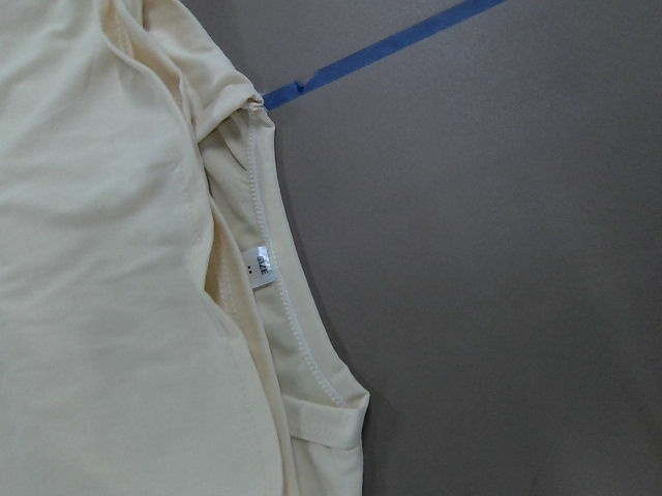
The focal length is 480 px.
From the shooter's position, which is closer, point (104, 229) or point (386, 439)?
point (386, 439)

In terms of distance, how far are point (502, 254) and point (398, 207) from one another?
56 millimetres

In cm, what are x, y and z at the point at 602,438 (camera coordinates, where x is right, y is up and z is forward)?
(11.8, -8.4, 20.8)

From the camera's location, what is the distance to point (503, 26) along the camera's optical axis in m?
0.248

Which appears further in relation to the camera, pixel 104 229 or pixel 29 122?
pixel 29 122

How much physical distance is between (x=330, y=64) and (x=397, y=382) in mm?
175

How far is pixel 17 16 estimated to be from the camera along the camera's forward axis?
1.039 ft

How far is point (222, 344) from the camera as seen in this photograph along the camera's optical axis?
247mm

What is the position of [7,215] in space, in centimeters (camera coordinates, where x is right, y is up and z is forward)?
(-19.4, 1.9, 28.5)

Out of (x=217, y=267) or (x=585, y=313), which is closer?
(x=585, y=313)

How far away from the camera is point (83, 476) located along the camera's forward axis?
25.1 cm

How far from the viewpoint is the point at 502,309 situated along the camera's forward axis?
22.6cm

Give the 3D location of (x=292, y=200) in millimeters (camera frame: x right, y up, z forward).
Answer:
(-22, 25, 260)

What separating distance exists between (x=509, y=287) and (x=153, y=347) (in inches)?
7.36

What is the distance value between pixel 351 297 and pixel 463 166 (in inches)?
3.43

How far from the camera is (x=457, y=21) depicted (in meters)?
0.254

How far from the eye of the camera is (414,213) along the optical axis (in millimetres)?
244

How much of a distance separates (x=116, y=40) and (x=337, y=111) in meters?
0.149

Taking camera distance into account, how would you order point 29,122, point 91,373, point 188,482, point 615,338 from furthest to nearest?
point 29,122, point 91,373, point 188,482, point 615,338

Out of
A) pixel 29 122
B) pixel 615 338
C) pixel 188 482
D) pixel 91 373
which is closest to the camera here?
pixel 615 338

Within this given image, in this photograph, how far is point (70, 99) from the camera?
11.79 inches

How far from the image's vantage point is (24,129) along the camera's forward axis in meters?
0.299

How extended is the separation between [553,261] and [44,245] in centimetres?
28.0
